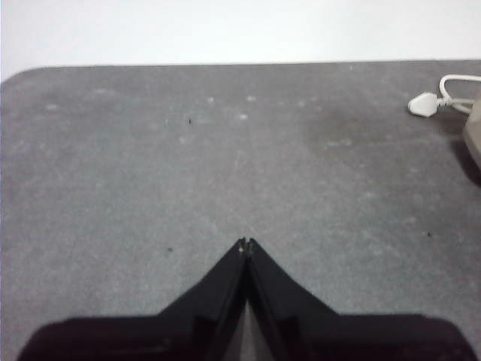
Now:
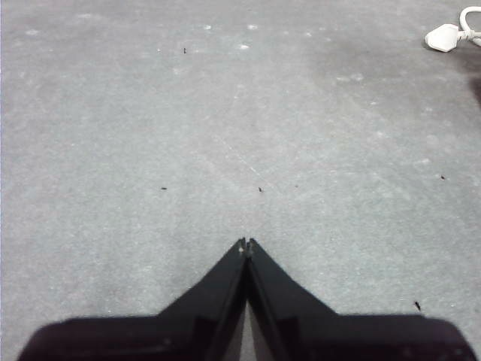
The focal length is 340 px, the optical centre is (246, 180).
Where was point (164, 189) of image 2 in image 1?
[171, 250]
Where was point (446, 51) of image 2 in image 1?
[427, 116]
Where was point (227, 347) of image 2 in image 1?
on the gripper
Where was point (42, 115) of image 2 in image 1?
[60, 183]
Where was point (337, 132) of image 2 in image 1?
[329, 193]
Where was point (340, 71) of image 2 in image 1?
[330, 136]
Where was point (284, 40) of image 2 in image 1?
[279, 109]
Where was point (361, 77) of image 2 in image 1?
[350, 142]
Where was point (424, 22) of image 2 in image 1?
[406, 89]
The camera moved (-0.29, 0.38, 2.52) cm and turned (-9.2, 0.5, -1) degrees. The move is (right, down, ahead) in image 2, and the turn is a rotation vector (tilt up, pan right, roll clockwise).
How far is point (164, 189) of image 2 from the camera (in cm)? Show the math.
Same point in image 1: (171, 250)
Lens distortion: small
Corrected for the turn = (171, 250) rotated by (9.2, -0.5, 1) degrees = (169, 193)
Parallax in x = 169 - 164 = 5 px, too small to triangulate
Estimated depth ~ 25.4 cm
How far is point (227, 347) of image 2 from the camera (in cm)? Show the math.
Same point in image 1: it moves with the camera, so can't triangulate
Estimated depth ~ 8.7 cm
